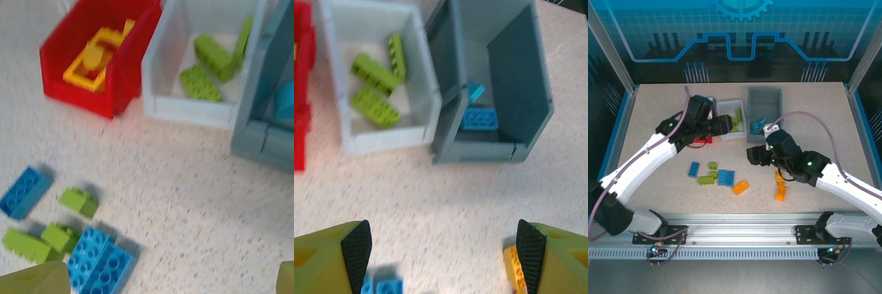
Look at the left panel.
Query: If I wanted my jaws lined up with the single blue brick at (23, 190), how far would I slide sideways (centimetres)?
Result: left: 18.2 cm
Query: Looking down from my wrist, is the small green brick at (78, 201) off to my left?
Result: yes
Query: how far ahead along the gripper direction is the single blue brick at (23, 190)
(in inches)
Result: 9.4 in
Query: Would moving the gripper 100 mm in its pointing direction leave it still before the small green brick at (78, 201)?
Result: yes
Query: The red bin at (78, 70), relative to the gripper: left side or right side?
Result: left
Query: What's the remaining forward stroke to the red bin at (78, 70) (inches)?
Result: 14.2 in
